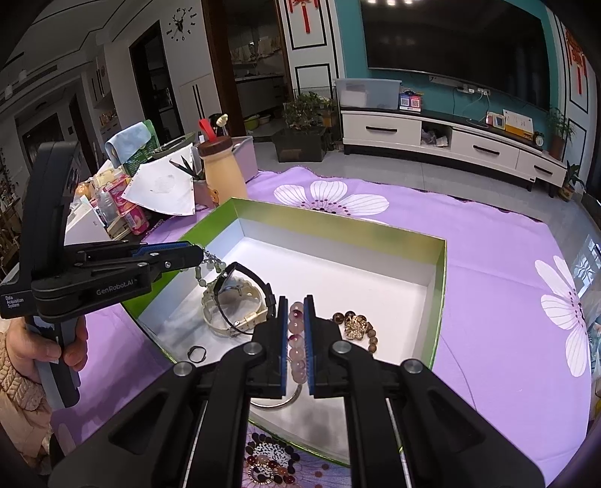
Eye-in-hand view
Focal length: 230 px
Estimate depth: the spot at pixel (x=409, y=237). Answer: 8.3 inches.
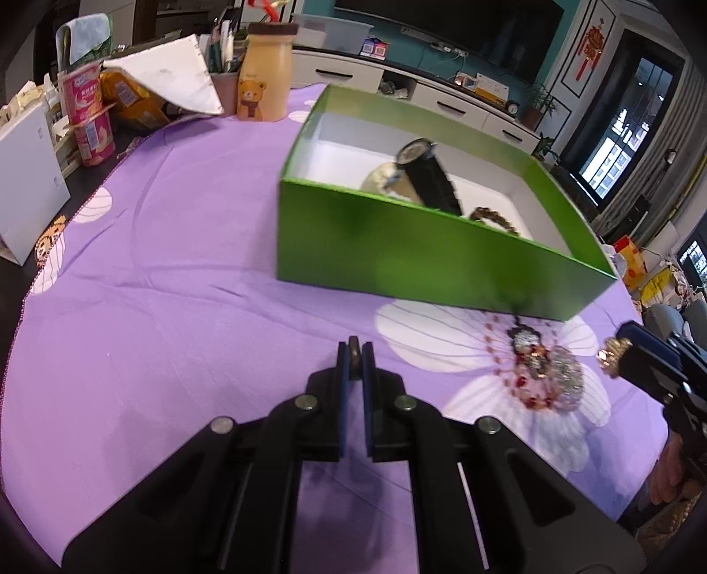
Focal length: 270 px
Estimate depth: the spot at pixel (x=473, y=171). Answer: 11.9 inches.
